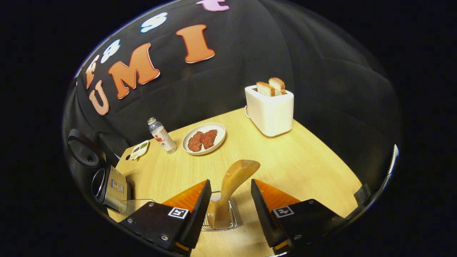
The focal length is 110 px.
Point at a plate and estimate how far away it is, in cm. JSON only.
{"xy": [210, 126], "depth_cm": 55.0}
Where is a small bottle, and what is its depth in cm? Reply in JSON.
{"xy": [157, 130], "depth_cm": 40.8}
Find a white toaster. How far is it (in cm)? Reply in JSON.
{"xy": [270, 109], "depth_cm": 31.5}
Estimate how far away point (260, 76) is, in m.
0.588
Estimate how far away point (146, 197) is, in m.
0.277
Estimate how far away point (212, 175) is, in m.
0.330
